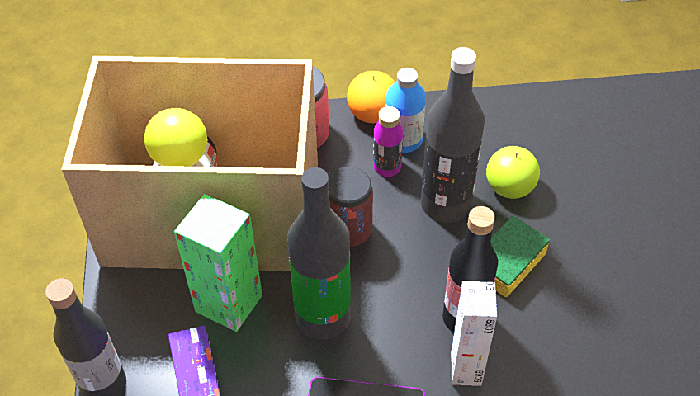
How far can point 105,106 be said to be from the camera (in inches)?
52.60

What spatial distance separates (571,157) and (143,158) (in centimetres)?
66.0

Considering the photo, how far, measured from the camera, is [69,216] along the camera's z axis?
2268 millimetres

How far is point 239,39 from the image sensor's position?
103.71 inches

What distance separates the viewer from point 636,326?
1.29m

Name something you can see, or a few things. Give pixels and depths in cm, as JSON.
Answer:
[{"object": "box", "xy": [219, 261], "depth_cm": 115.7}]

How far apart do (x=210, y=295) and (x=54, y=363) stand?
0.93 meters

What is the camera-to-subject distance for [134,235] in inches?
50.86

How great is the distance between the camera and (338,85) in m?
2.52

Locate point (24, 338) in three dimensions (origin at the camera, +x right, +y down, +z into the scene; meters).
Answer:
(-0.707, 0.305, 2.068)

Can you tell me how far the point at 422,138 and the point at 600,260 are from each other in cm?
33.0

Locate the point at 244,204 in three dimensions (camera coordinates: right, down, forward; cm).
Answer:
(-13.5, 0.8, 122.7)

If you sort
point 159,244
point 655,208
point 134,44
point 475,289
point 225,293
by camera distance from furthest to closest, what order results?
point 134,44, point 655,208, point 159,244, point 225,293, point 475,289

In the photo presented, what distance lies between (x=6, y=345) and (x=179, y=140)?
103.8cm

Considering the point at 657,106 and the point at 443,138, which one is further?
the point at 657,106

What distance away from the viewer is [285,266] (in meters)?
1.34

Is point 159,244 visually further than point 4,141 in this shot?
No

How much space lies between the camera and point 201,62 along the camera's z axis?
1.29 meters
